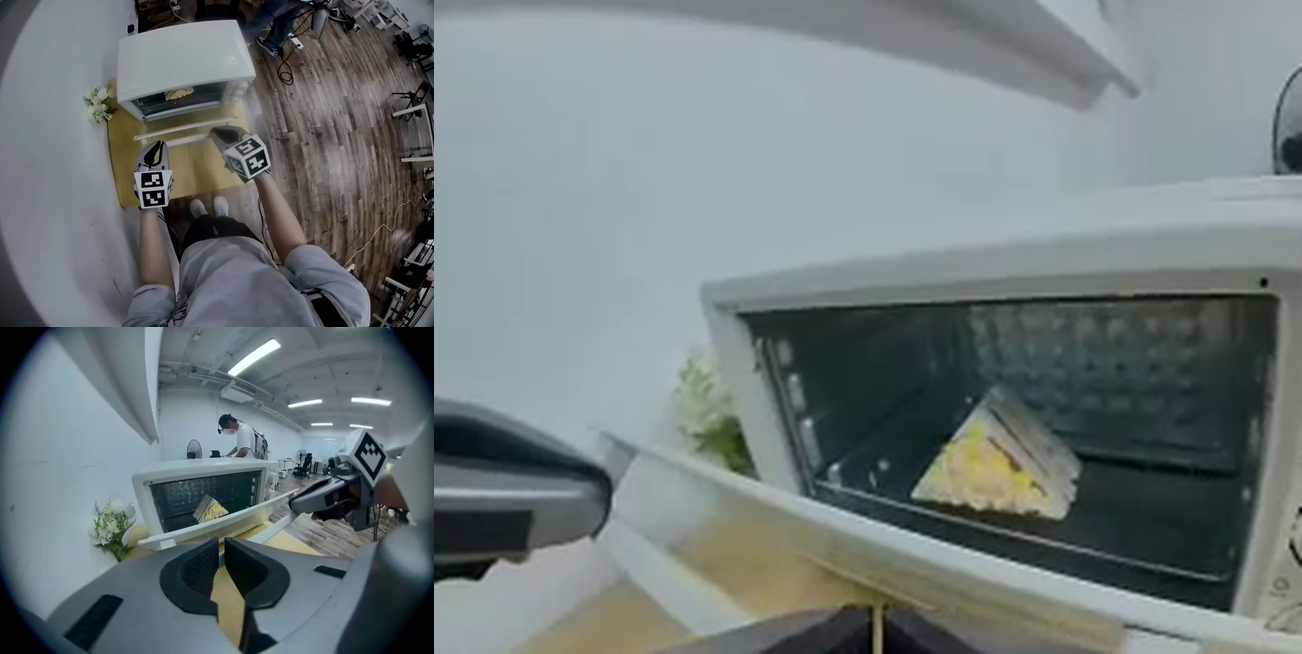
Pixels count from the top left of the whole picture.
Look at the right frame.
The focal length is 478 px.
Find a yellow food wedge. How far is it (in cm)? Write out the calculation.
Position in the image: (1001, 460)
Edge pixels: (948, 437), (1059, 520)
Span in the image = √((1059 − 948)² + (520 − 437)²) = 139 px
Actual span ≈ 8.5 cm
Depth = focal length × actual span ÷ span in the image = 478 × 8.5 ÷ 139 = 29.2 cm
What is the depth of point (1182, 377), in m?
0.388
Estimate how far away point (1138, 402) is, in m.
0.423
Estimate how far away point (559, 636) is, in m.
0.393
